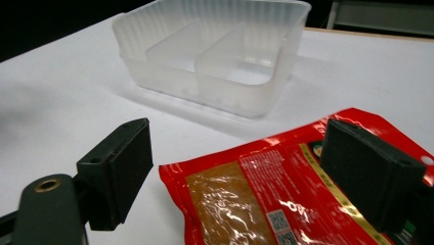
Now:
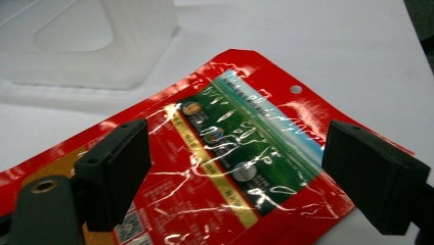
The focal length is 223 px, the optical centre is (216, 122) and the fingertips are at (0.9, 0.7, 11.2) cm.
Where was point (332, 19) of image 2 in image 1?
out of view
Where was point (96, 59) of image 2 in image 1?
[246, 91]
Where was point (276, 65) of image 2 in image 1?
[404, 134]
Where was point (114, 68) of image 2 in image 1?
[254, 101]
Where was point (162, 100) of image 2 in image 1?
[295, 138]
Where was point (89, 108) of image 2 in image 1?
[216, 126]
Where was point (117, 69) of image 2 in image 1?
[256, 102]
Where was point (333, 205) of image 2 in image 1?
out of view
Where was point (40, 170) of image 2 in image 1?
[200, 173]
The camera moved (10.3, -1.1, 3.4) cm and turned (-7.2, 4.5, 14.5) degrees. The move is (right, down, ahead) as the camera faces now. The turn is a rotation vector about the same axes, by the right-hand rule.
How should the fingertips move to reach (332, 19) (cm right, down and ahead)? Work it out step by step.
Match in image 1: out of view, so can't triangulate
Estimated depth ~ 22.8 cm
Right of the camera = (x - centre x) * depth / focal length = (332 - 216) * 22.8 / 223 = 11.9 cm
Down from the camera = (y - centre y) * depth / focal length = (19 - 122) * 22.8 / 223 = -10.5 cm
Offset = (right, down, depth) - fingertips = (11.9, -10.5, 22.8) - (0.9, 0.7, 11.2) = (11.0, -11.2, 11.6) cm
Would closing now pinch that exact spot? no
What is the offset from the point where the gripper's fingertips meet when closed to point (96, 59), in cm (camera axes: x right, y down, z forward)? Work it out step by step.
Match in image 1: (246, 91)
Lens distortion: small
Corrected for the turn = (246, 91) rotated by (7.2, -4.5, -14.5) degrees = (217, 58)
Shift in x = 217 - 96 = 121 px
Pixels from centre = 217 - 216 = 1 px
Depth = (focal length * move right - pixels from centre * move ahead) / shift = (223 * 10.3 - 1 * 3.4) / 121 = (2296.9 - 3.4) / 121 = 2293.5 / 121 = 19.0 cm
Right of the camera = (x - centre x) * depth / focal length = (96 - 216) * 19.0 / 223 = -10.2 cm
Down from the camera = (y - centre y) * depth / focal length = (59 - 122) * 19.0 / 223 = -5.4 cm
Offset = (right, down, depth) - fingertips = (-10.2, -5.4, 19.0) - (0.9, 0.7, 11.2) = (-11.1, -6.1, 7.8) cm
Would closing now pinch that exact spot? no
